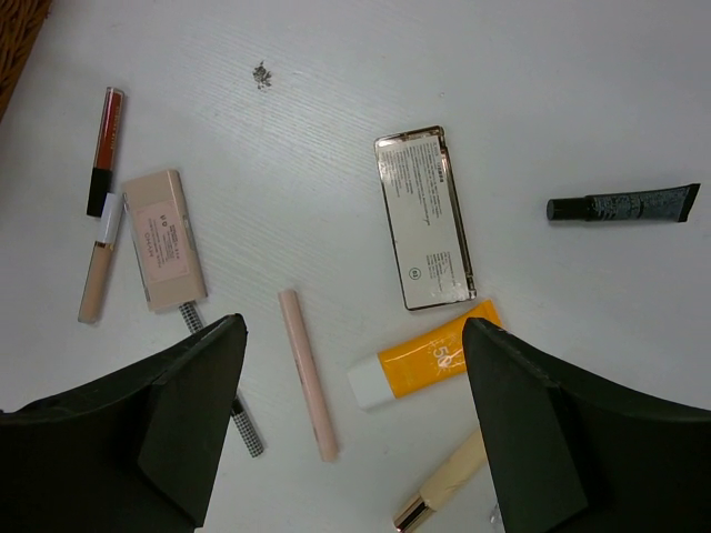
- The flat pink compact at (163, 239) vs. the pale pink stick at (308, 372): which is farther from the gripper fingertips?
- the flat pink compact
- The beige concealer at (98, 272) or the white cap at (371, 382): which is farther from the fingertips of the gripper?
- the beige concealer
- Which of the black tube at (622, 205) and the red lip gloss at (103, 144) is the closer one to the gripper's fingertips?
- the black tube
